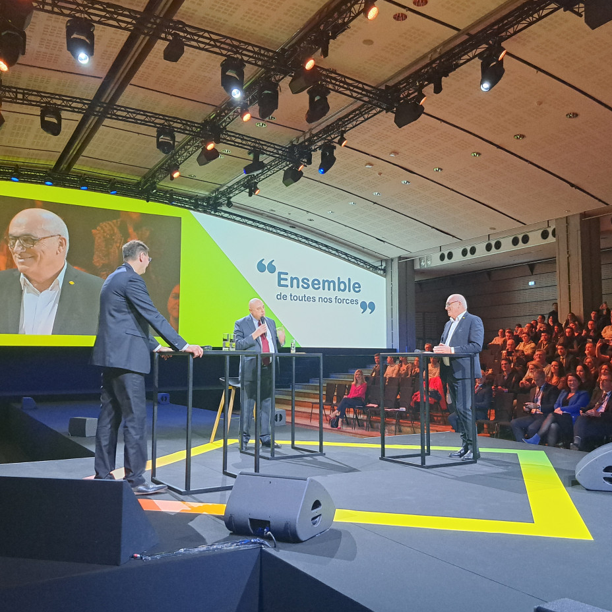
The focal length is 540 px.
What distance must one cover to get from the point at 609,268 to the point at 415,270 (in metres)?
4.75

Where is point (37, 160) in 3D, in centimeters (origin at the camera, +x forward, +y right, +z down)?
(1021, -501, -271)

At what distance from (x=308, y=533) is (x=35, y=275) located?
9.36m

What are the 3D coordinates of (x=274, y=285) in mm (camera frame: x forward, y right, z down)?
(12820, -754, -472)

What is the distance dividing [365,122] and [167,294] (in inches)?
209

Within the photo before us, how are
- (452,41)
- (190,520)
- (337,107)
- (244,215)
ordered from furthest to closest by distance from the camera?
1. (244,215)
2. (337,107)
3. (452,41)
4. (190,520)

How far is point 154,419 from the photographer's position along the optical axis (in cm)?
346

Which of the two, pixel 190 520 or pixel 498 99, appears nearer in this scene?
pixel 190 520

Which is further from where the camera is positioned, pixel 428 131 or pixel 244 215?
pixel 244 215

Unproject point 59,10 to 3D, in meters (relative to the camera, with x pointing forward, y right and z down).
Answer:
(6.18, -2.77, -3.31)

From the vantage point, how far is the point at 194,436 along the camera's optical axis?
19.0 ft

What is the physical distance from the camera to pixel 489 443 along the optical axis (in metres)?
5.23

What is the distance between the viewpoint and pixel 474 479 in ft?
11.6

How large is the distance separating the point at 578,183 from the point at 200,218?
7595 millimetres

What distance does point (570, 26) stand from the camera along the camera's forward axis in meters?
6.21

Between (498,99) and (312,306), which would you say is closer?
(498,99)

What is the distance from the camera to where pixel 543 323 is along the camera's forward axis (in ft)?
34.7

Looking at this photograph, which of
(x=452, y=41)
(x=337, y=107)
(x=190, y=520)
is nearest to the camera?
(x=190, y=520)

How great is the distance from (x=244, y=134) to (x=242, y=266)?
3835 millimetres

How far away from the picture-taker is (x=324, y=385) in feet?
41.7

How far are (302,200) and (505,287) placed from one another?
269 inches

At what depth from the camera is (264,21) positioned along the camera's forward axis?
6496 mm

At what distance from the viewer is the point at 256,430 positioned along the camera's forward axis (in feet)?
10.7
